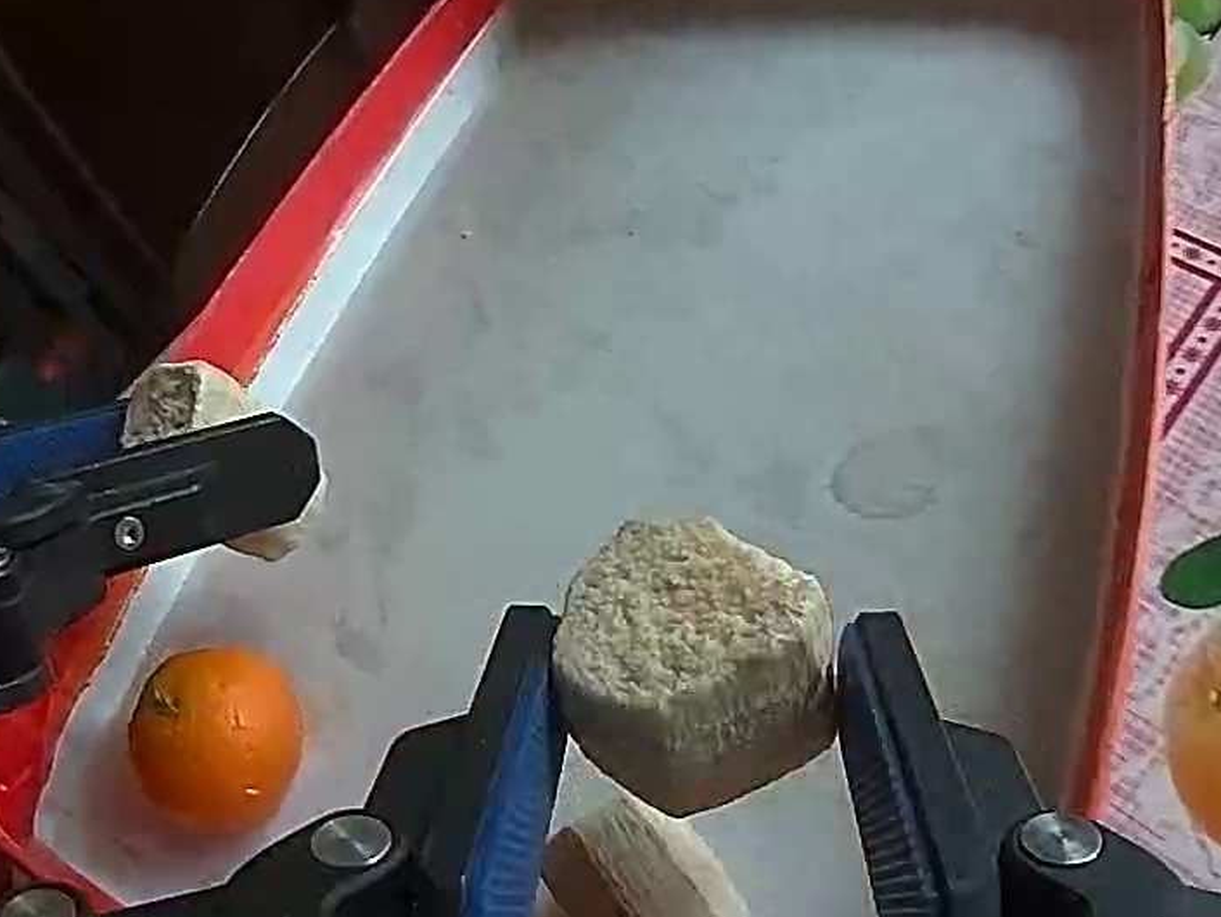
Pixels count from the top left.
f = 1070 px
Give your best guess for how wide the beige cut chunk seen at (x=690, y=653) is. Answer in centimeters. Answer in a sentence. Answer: To fit around the beige cut chunk seen at (x=690, y=653), the fingers should spread 2.9 centimeters.
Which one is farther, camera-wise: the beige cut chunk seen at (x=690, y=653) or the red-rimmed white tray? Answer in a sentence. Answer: Of the beige cut chunk seen at (x=690, y=653) and the red-rimmed white tray, the camera is farther from the red-rimmed white tray.
